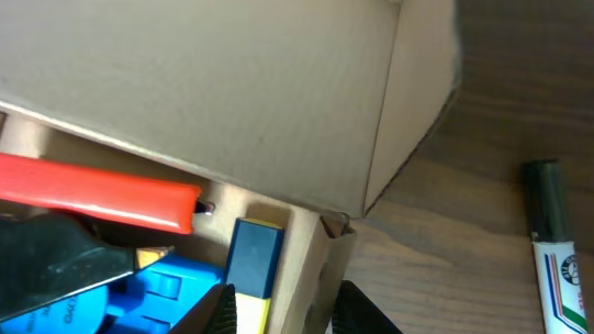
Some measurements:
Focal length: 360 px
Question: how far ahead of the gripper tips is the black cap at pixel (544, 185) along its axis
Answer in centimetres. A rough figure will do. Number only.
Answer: 8

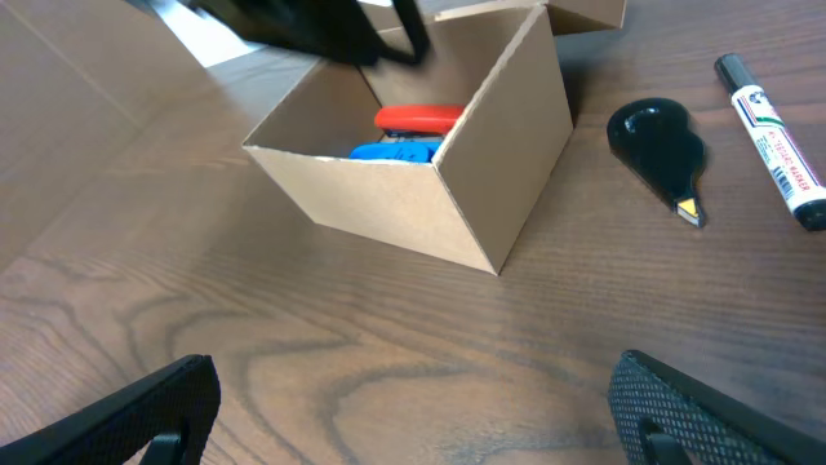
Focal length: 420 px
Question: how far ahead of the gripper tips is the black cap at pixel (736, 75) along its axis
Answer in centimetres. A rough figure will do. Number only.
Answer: 20

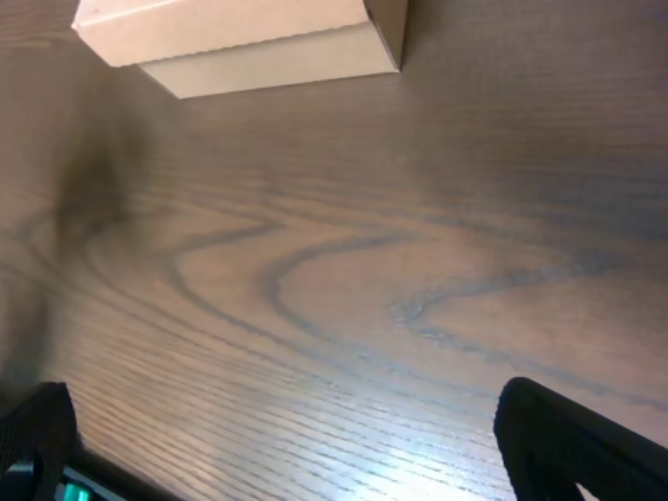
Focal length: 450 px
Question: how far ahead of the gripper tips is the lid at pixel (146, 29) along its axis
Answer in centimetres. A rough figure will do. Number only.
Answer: 24

